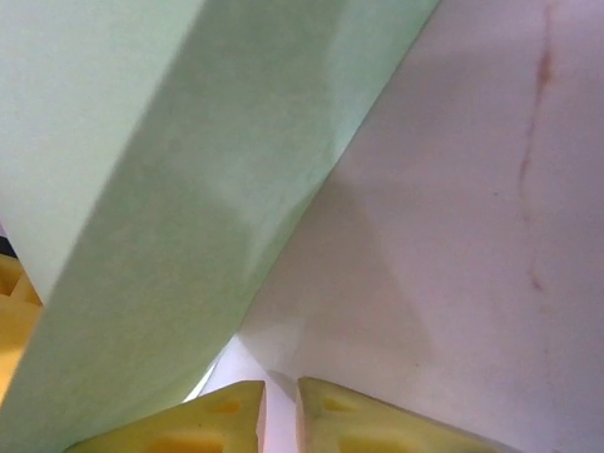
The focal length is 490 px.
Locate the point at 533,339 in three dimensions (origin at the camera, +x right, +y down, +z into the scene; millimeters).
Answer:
(27, 13, 60)

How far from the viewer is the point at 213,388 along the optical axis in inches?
4.49

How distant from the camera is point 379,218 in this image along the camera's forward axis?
0.066 meters

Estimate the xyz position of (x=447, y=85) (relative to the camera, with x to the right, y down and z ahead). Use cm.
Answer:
(1.6, -1.5, 5.4)

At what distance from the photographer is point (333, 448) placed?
0.219ft

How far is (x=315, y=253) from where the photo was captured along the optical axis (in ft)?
0.250

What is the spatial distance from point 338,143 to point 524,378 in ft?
0.123

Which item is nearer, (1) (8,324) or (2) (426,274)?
(2) (426,274)

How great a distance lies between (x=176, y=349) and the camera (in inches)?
3.19

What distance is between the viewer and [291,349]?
90 millimetres

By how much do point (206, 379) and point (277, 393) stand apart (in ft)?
0.072

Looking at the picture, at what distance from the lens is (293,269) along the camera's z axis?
0.266ft

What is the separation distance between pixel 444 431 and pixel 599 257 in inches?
1.37

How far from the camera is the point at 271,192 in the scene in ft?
0.204

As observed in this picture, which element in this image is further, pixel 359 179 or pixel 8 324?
pixel 8 324

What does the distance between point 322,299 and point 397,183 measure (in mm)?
26

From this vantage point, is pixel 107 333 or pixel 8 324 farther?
pixel 8 324

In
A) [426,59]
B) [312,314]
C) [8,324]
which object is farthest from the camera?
[8,324]

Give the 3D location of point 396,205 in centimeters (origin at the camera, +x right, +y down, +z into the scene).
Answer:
(1.2, -0.3, 6.4)

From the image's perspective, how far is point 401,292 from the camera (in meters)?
0.069

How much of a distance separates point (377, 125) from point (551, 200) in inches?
0.83

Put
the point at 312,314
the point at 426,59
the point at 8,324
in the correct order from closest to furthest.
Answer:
the point at 426,59
the point at 312,314
the point at 8,324
